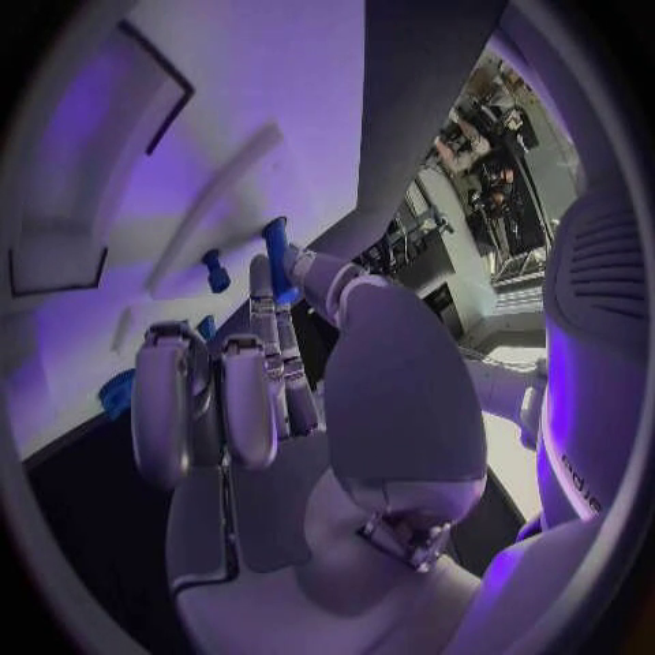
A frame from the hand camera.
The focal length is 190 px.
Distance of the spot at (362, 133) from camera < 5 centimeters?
No
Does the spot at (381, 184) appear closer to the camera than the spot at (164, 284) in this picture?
No
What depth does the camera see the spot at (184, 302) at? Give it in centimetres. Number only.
12.5
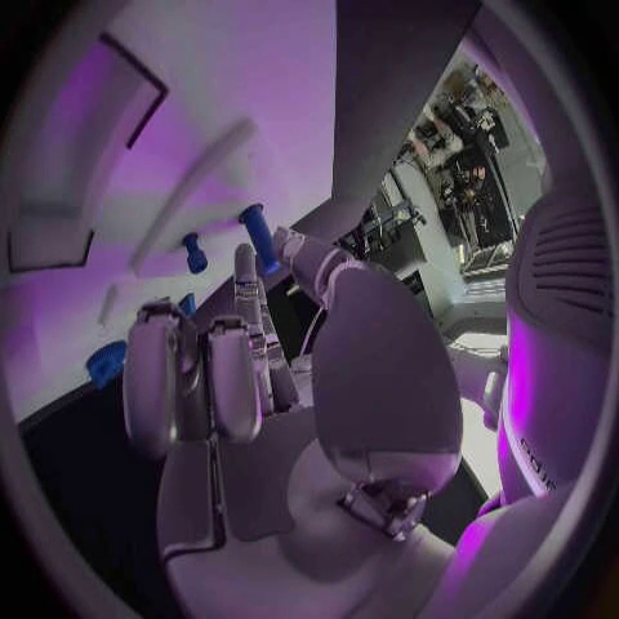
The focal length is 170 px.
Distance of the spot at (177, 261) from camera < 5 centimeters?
No
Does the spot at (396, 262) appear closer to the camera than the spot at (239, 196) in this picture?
No
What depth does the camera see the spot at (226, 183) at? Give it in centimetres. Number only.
8.5
